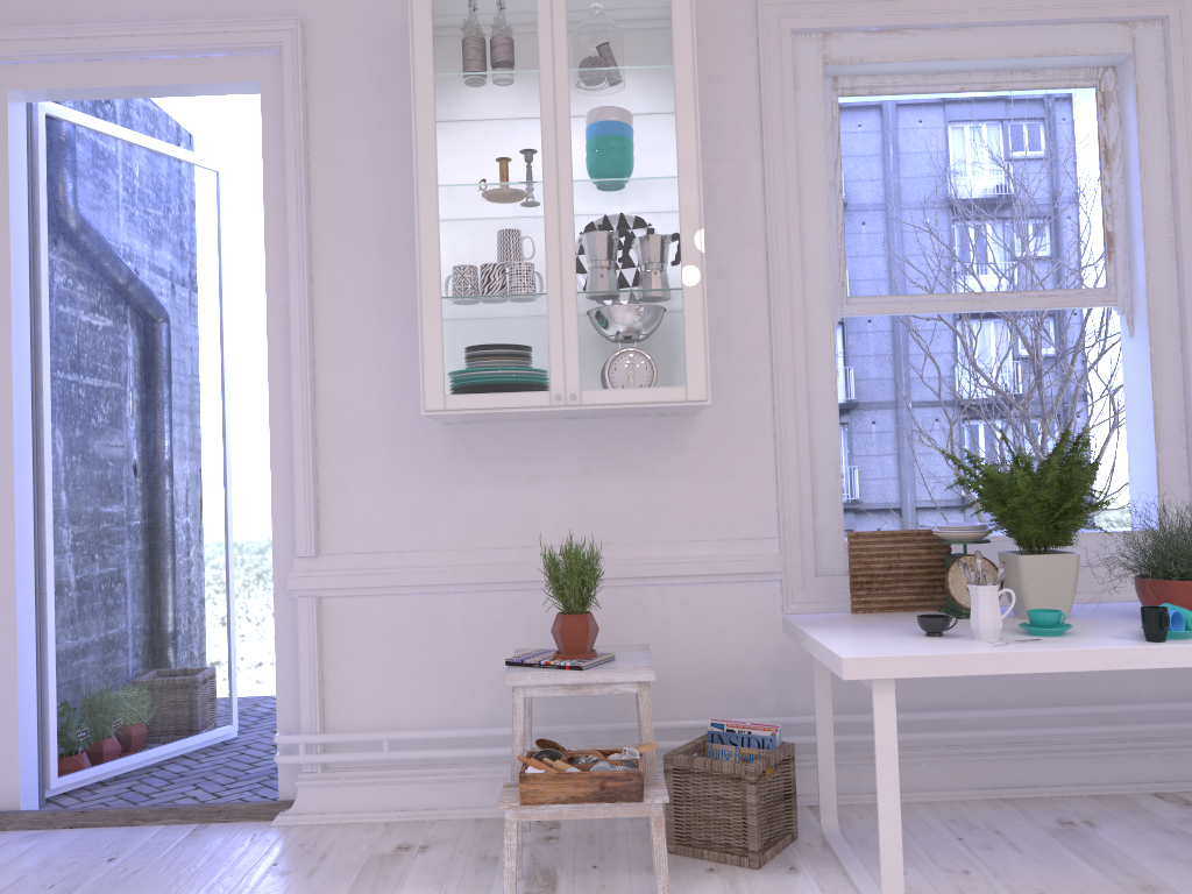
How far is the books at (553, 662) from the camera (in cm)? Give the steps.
Endpoints: (505, 661), (612, 661)
Actual span ≈ 29.7 cm
Span in the image = 612 - 505 = 107 px
Focal length ≈ 1030 px
Distance from the camera = focal length · actual span / span in the image = 1030 · 29.7 / 107 = 285.9 cm
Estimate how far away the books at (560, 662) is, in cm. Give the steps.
Endpoints: (509, 657), (609, 661)
Actual span ≈ 27.5 cm
Span in the image = √((609 - 509)² + (661 - 657)²) = 100 px
Distance from the camera = focal length · actual span / span in the image = 1030 · 27.5 / 100 = 283.2 cm
